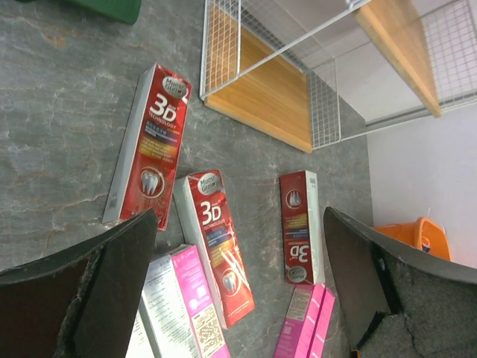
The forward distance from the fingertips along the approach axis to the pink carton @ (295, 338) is 0.019 m.
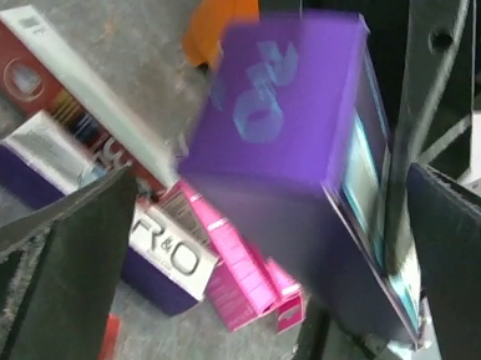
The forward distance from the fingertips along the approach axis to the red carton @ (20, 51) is 0.203 m.
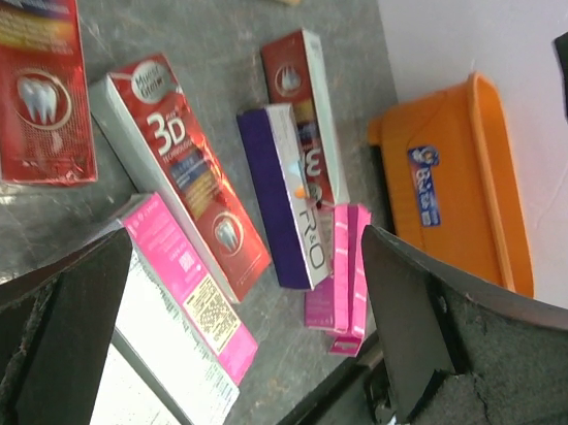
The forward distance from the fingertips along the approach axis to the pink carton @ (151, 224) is 0.077 m.
